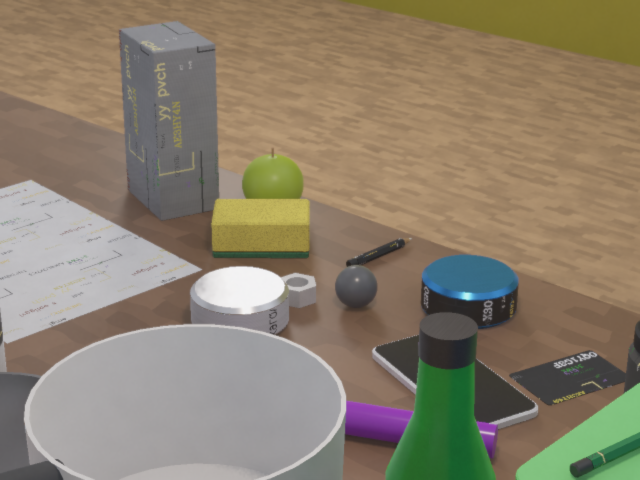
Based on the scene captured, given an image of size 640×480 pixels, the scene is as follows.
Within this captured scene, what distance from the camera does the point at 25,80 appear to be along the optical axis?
149.09 inches

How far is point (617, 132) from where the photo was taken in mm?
3445

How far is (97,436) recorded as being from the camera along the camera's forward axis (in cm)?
94.2

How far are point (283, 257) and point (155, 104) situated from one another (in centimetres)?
19.6

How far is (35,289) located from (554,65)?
291.0 centimetres

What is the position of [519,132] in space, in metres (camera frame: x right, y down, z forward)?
(0.502, -0.271, 3.440)

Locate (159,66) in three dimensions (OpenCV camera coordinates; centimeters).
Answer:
(-15.5, -16.7, 131.7)

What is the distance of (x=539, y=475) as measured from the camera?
777mm

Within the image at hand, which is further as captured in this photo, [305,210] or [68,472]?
[305,210]

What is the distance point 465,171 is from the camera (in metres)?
3.200

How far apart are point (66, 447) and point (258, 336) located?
5.85 inches

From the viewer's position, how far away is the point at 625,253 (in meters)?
2.800

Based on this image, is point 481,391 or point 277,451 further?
point 481,391

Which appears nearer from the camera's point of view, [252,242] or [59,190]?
[252,242]

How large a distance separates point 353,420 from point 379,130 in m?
2.470

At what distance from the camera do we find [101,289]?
4.084ft

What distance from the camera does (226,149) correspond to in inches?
130.64
